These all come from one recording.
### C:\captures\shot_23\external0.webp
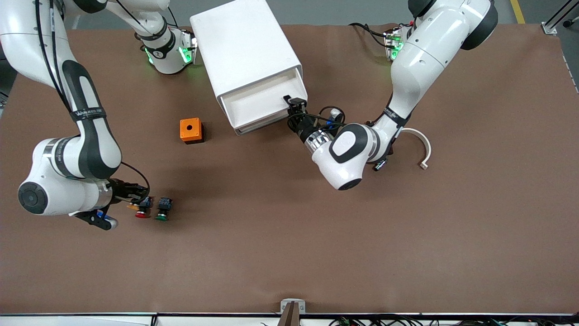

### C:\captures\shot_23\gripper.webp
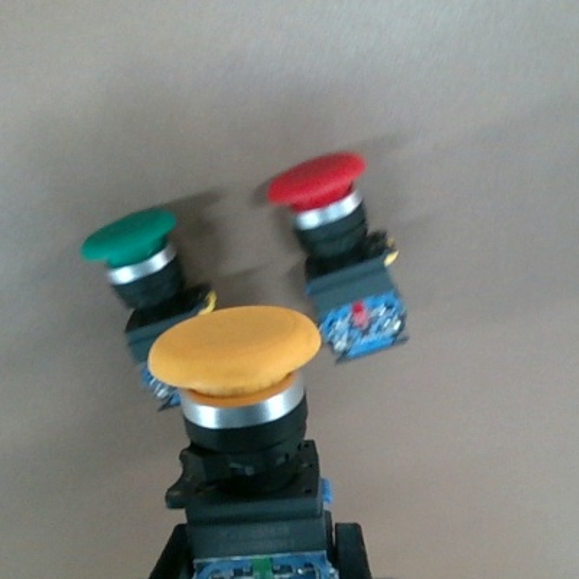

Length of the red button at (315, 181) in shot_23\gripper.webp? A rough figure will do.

38 millimeters.

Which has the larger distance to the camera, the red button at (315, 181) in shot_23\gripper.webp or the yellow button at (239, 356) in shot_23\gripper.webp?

The red button.

